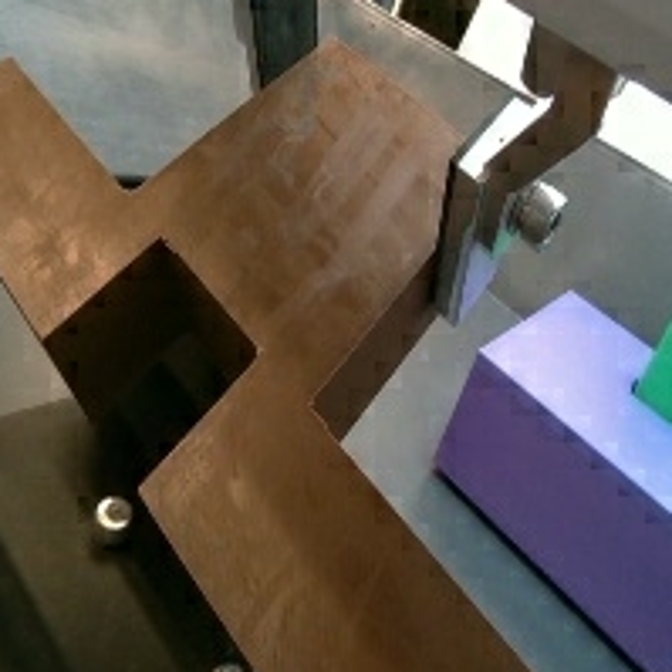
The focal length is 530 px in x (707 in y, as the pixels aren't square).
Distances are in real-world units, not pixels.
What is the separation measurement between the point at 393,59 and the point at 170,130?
1.020 feet

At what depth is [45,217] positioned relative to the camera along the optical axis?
4.40 inches

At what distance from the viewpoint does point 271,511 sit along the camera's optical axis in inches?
3.39

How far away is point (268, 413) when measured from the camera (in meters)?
0.094

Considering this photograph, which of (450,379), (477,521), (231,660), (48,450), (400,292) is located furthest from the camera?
(450,379)

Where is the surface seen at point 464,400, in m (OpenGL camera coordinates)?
(0.060, -0.022, -0.248)

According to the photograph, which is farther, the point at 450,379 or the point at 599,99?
the point at 450,379

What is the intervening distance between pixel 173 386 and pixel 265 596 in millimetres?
103

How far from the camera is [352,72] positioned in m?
0.135

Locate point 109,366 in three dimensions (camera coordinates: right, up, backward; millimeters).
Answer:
(-51, -5, -118)

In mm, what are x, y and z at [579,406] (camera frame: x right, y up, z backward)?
(113, -25, -245)

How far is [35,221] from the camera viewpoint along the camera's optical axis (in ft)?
0.365

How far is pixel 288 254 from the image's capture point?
110 millimetres

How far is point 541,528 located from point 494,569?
25 mm

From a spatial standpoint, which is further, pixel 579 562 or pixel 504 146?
pixel 579 562

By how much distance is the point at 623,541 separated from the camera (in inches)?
8.49

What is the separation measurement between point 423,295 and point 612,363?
0.260 meters

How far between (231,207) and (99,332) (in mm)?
34

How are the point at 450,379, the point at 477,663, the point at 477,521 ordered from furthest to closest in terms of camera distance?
the point at 450,379, the point at 477,521, the point at 477,663

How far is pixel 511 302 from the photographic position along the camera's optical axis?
519 mm

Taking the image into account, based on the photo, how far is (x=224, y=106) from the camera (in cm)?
42.4

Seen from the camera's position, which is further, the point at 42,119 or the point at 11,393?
the point at 11,393

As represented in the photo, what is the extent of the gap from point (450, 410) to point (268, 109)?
0.220 meters
